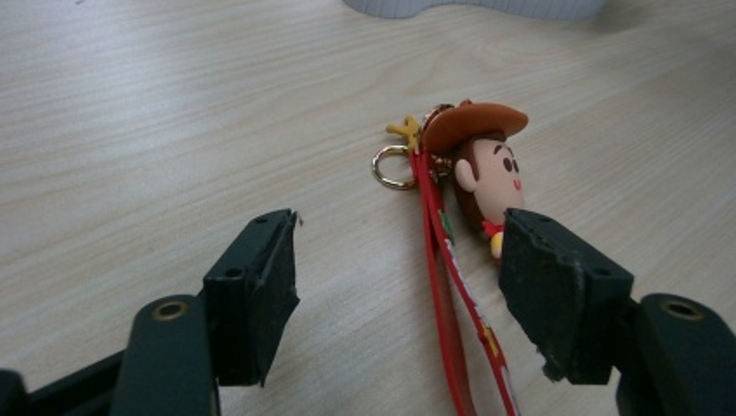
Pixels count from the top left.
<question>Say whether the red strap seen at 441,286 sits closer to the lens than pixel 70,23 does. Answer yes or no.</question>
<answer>yes</answer>
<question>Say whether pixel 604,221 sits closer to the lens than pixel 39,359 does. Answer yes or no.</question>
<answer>no</answer>
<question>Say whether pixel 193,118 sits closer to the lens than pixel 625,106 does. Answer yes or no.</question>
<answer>yes</answer>
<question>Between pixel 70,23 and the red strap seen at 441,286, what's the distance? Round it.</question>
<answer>24 centimetres</answer>
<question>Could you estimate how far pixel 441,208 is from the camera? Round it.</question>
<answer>15 centimetres</answer>
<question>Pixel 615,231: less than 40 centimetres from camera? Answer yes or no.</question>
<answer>yes</answer>
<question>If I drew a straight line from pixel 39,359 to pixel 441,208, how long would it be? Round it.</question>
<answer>13 centimetres</answer>
